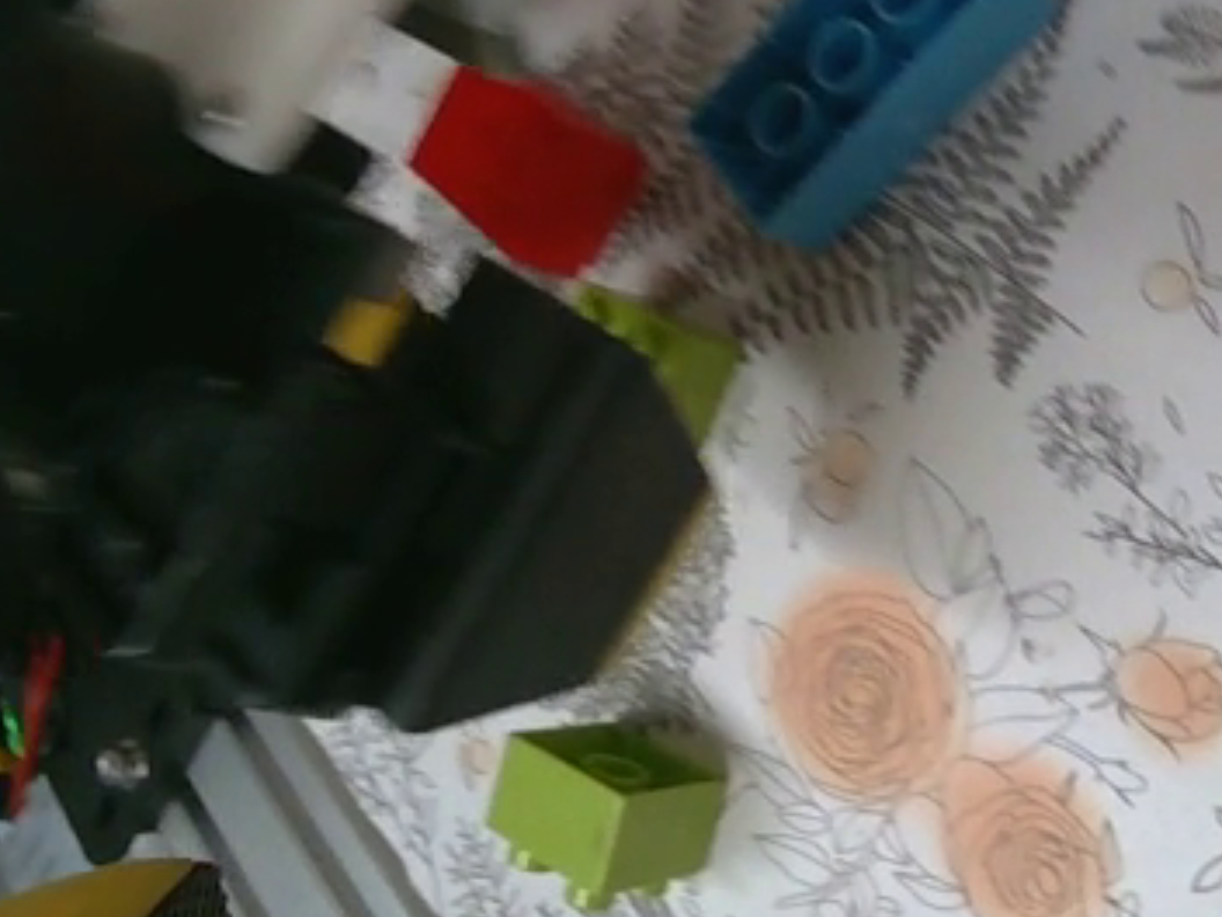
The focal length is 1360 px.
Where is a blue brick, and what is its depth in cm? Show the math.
Location: (918, 15)
Edge pixels: (791, 0), (933, 138)
Apparent size = √((933 - 791)² + (138 - 0)²) = 198 px
Real size ≈ 3.6 cm
Distance = focal length × real size / apparent size = 1360 × 3.6 / 198 = 24.7 cm
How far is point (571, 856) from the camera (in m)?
0.24
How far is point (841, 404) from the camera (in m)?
0.26
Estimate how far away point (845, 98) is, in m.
0.25
